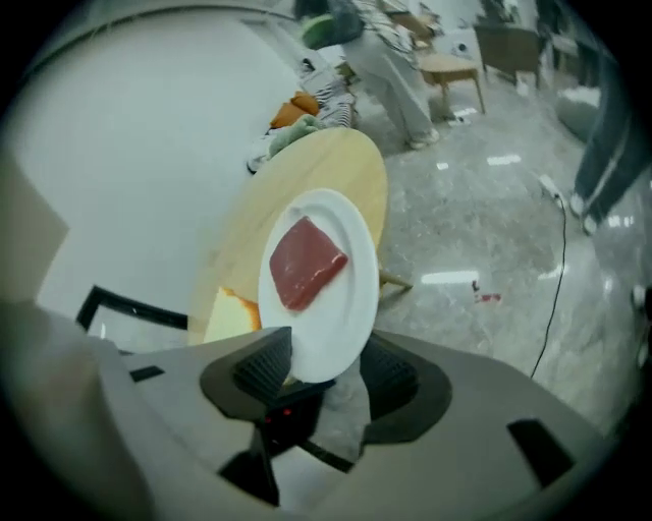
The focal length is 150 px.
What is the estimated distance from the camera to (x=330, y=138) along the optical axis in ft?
0.82

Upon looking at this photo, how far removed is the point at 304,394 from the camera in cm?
52.1

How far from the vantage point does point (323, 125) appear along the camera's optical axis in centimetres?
83.2

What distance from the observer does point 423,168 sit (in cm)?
89.4

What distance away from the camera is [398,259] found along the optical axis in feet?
2.62

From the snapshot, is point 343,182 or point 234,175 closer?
point 343,182

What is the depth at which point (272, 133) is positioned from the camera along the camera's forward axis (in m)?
0.98

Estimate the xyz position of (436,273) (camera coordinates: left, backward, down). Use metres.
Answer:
(-0.554, -0.662, 0.084)

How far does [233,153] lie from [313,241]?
1312 millimetres

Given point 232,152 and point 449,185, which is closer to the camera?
point 449,185

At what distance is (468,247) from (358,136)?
791mm

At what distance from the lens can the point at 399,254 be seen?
805 millimetres

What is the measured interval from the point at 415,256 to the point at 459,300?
0.31m

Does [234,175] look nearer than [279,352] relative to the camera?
No

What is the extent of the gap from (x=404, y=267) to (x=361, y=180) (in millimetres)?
738

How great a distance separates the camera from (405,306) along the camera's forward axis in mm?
687

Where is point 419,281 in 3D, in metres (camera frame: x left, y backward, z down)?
(-0.476, -0.697, 0.126)
